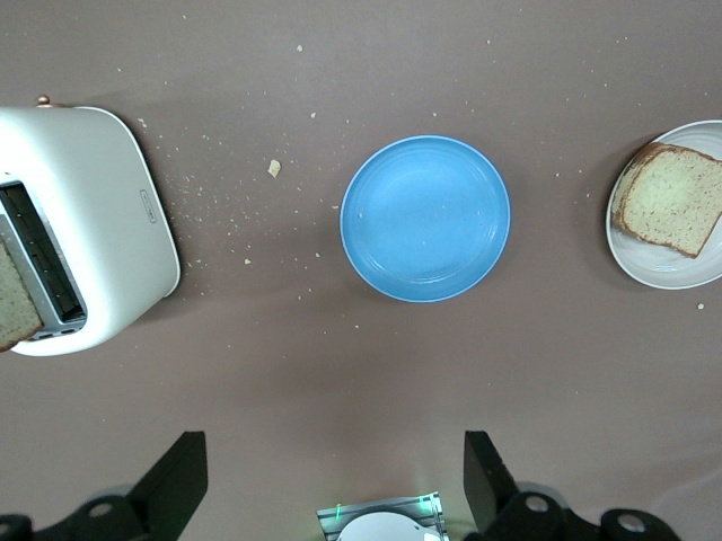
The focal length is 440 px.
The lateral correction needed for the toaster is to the left.
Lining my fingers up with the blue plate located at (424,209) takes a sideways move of eighty-one millimetres right.
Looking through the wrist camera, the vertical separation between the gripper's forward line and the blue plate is one hundred nine millimetres up.
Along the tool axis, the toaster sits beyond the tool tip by two hundred twenty-three millimetres.
